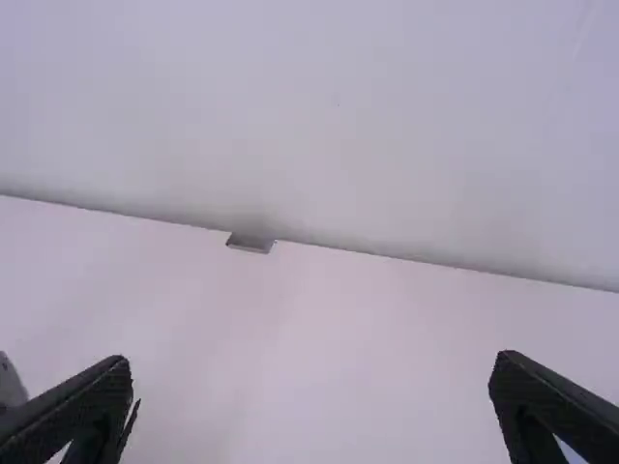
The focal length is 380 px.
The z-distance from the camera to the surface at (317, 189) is 49.8 centimetres.
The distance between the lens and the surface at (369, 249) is 54.4 centimetres.
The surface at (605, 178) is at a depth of 39.4 centimetres.
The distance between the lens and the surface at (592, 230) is 43.8 centimetres.
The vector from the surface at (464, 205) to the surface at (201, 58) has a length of 34.8 centimetres.
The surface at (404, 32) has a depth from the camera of 34.9 centimetres.
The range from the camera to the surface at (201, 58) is 41.6 centimetres.
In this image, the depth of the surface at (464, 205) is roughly 45.9 centimetres.
